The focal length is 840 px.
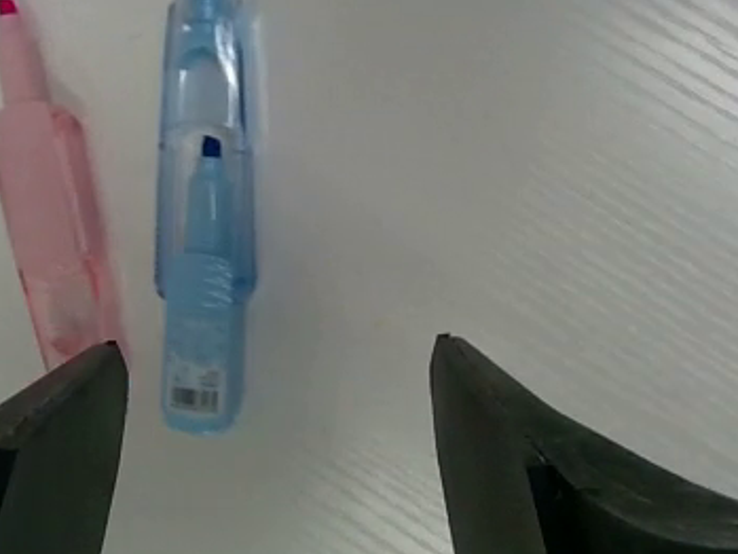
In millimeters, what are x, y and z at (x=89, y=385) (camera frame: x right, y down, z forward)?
(-42, 16, 122)

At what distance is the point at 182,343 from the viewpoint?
220 millimetres

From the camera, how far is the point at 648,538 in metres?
0.065

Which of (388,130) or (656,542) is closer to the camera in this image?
(656,542)

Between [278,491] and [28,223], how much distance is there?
0.335ft

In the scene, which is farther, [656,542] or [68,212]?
[68,212]

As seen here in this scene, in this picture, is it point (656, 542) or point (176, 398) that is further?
point (176, 398)

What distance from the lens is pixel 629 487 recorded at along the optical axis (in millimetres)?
84

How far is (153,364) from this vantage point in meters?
0.235

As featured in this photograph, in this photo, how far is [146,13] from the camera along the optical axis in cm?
22.2

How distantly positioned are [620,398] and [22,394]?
152 millimetres

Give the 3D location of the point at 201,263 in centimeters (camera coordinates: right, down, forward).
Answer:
(-4.4, -0.4, 21.6)

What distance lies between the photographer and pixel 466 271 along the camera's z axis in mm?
218

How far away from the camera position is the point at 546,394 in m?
0.219

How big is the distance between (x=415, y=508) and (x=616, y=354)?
67mm

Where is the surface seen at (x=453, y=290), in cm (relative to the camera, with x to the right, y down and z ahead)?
(2.2, 0.3, 21.9)

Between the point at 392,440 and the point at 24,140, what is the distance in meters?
0.130

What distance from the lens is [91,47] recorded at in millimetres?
225

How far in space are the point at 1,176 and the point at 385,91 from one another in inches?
4.31

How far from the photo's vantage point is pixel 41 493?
10.1 cm

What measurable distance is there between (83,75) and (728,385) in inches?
7.39
